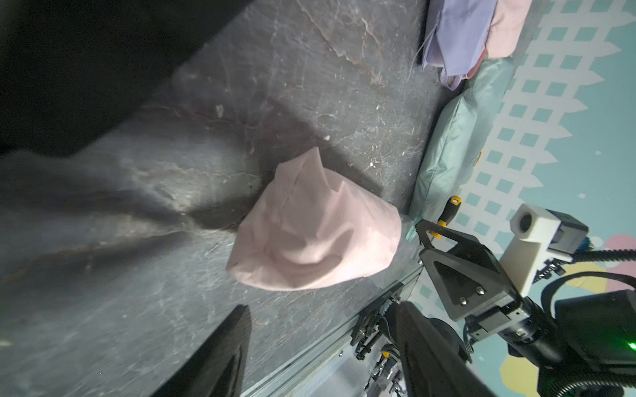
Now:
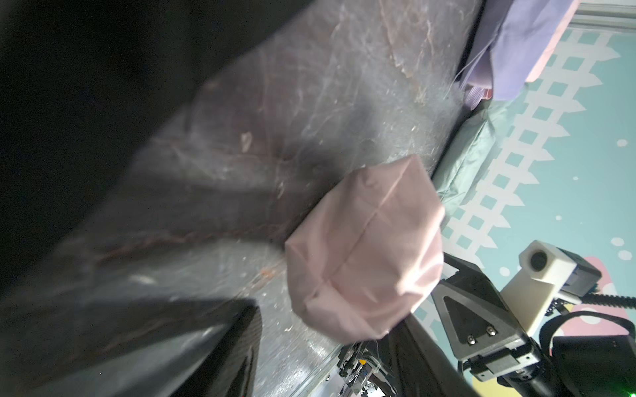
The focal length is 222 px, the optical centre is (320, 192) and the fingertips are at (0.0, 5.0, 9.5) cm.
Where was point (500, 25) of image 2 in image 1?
[440, 12]
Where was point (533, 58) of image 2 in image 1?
[477, 35]
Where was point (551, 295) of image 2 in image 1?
[539, 254]
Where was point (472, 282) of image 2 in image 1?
[470, 252]
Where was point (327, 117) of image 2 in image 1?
[280, 95]
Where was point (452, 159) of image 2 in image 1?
[437, 137]
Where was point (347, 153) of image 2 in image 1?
[306, 125]
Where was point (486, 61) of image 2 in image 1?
[435, 43]
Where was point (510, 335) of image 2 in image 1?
[498, 292]
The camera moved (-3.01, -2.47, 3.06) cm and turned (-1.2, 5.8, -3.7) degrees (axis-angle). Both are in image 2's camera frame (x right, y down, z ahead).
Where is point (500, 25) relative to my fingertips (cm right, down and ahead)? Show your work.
In image 1: (440, 12)
Lens distortion: small
Without the rotation = (440, 12) rotated by (1.2, -5.8, 3.7) degrees = (425, 21)
Shift in x = 425 - 500 = -75 px
Pixels from centre = 425 - 320 = 105 px
Depth = (focal length * move right - pixels from centre * move ahead) / shift = (222 * (-3.01) - 105 * 3.06) / (-75) = (-668.22 - 321.3) / (-75) = -989.52 / (-75) = 13.2 cm
Right of the camera ≈ 10.7 cm
Down from the camera ≈ -9.3 cm
Offset = (right, down, depth) - fingertips = (10.7, -9.3, 13.2) - (0.0, 5.0, 9.5) = (10.7, -14.3, 3.7) cm
Would closing now pinch that exact spot? no
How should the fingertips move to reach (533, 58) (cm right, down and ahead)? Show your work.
In image 1: (477, 35)
Lens distortion: small
Without the rotation = (477, 35) rotated by (1.2, -5.8, 3.7) degrees = (456, 48)
Shift in x = 456 - 533 = -77 px
Pixels from centre = 456 - 320 = 136 px
Depth = (focal length * move right - pixels from centre * move ahead) / shift = (222 * (-3.01) - 136 * 3.06) / (-77) = (-668.22 - 416.16) / (-77) = -1084.38 / (-77) = 14.1 cm
Right of the camera ≈ 13.6 cm
Down from the camera ≈ -8.1 cm
Offset = (right, down, depth) - fingertips = (13.6, -8.1, 14.1) - (0.0, 5.0, 9.5) = (13.6, -13.1, 4.6) cm
Would closing now pinch that exact spot? no
